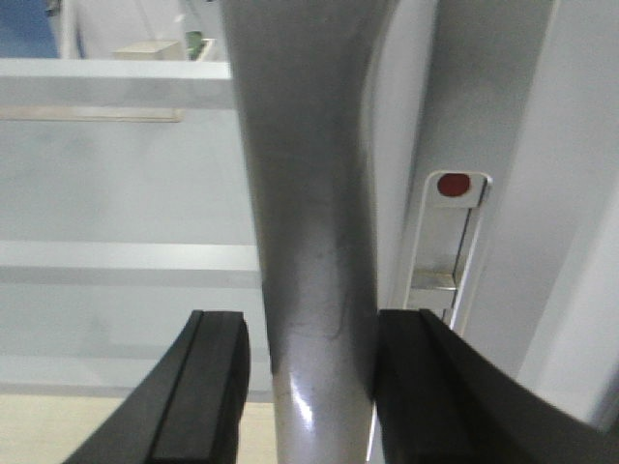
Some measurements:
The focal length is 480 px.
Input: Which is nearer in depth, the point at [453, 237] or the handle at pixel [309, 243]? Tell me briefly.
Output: The handle at pixel [309, 243] is closer.
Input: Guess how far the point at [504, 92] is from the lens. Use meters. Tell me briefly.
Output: Roughly 0.205 m from the viewpoint.
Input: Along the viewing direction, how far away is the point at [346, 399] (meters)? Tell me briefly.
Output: It's about 0.100 m away.
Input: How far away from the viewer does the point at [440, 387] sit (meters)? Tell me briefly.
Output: Somewhere near 0.080 m.
